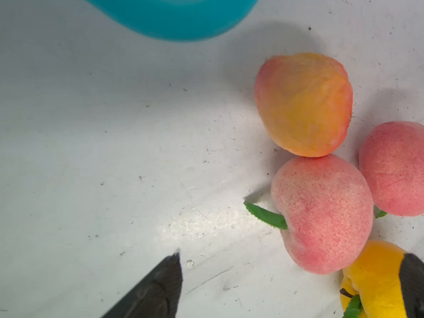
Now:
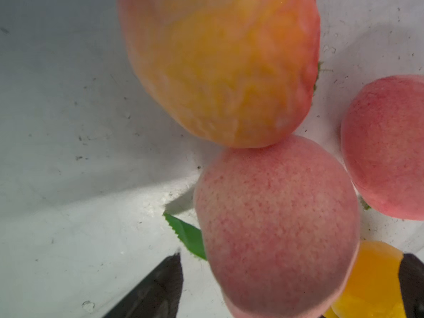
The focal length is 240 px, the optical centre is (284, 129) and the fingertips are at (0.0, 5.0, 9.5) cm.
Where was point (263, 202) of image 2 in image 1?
[322, 184]
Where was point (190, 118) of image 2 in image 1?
[289, 139]
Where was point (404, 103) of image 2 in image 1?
[399, 137]
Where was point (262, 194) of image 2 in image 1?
[321, 180]
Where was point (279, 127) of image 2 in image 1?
[332, 144]
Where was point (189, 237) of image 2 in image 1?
[265, 214]
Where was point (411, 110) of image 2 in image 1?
[403, 141]
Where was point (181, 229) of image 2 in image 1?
[258, 210]
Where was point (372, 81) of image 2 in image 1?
[379, 124]
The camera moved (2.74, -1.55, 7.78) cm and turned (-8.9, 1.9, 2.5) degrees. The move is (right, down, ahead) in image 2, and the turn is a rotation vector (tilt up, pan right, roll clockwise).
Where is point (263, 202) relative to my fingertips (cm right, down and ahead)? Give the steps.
Match in image 1: (322, 184)
Lens distortion: small
Without the rotation = (322, 184) rotated by (8.9, -1.9, -2.5) degrees = (315, 144)
Disparity in y = 144 - 202 = -58 px
Pixels from centre = 144 - 129 = 15 px
Depth = (focal length · move down - pixels from centre · move ahead) / disparity = (240 · (-1.55) - 15 · 7.78) / (-58) = (-372 - 116.7) / (-58) = -488.7 / (-58) = 8.4 cm
Right of the camera ≈ -0.7 cm
Down from the camera ≈ 2.4 cm
From the fingertips = (right, down, depth) - fingertips = (-0.7, 2.4, 8.4) - (0.0, 5.0, 9.5) = (-0.7, -2.6, -1.1) cm
Between the fingers? no
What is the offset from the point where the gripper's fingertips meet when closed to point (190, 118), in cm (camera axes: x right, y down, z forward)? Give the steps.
Match in image 1: (289, 139)
Lens distortion: small
Without the rotation = (289, 139) rotated by (8.9, -1.9, -2.5) degrees = (281, 102)
Disparity in x = 281 - 190 = 91 px
Pixels from centre = 281 - 284 = -3 px
Depth = (focal length · move right - pixels from centre · move ahead) / disparity = (240 · 2.74 - (-3) · 7.78) / 91 = (657.6 - (-23.34)) / 91 = 680.94 / 91 = 7.5 cm
Right of the camera = (x - centre x) · depth / focal length = (190 - 284) · 7.5 / 240 = -2.9 cm
Down from the camera = (y - centre y) · depth / focal length = (118 - 129) · 7.5 / 240 = -0.3 cm
From the fingertips = (right, down, depth) - fingertips = (-2.9, -0.3, 7.5) - (0.0, 5.0, 9.5) = (-2.9, -5.3, -2.0) cm
Between the fingers? no
